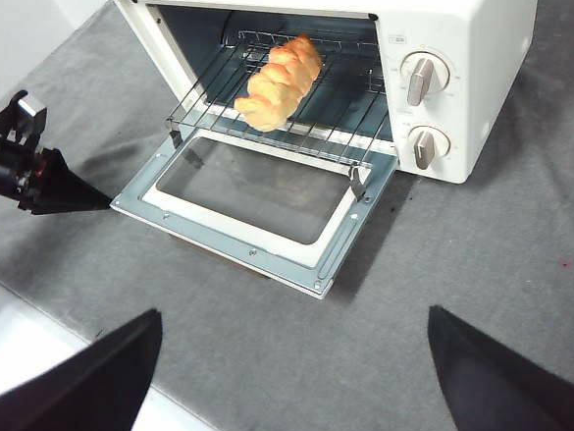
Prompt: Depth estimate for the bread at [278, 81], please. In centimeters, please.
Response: 42.7 cm

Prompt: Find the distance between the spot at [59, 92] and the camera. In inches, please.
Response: 30.4 in

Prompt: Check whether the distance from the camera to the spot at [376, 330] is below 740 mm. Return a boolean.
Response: true

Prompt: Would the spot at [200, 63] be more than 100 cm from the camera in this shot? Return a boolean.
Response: false

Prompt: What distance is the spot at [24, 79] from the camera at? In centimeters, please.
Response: 83.9 cm

